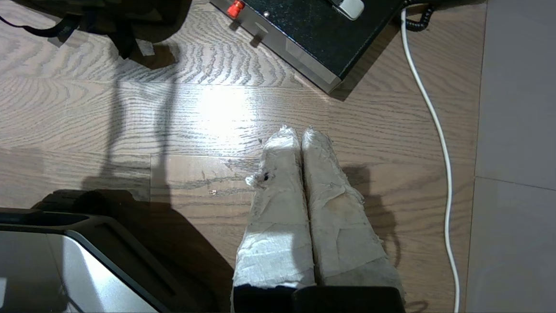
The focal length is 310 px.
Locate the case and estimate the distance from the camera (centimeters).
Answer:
[309, 21], 41.5 centimeters

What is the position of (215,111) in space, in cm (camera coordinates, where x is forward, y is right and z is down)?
(57.0, -11.5, -8.2)

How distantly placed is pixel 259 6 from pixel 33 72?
1.503ft

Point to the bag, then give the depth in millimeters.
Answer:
[122,3], 432 millimeters

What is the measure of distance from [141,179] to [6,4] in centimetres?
40.6

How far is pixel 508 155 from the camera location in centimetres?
49.6

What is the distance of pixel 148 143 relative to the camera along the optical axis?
57.1 cm

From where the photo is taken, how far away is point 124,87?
566 millimetres

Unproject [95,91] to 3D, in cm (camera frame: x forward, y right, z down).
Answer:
(56.6, -33.9, -12.0)

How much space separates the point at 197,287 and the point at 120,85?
15.69 inches

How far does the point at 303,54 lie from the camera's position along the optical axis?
1.426 ft

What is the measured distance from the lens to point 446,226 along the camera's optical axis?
0.581 metres

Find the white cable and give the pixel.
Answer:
[439, 128]

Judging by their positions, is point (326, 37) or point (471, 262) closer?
point (326, 37)

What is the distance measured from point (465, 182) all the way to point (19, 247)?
0.676 meters

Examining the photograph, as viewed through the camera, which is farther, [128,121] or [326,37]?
[128,121]

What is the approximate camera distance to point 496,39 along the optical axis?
536 mm

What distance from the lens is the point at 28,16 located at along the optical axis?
0.561m

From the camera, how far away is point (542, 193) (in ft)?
1.405
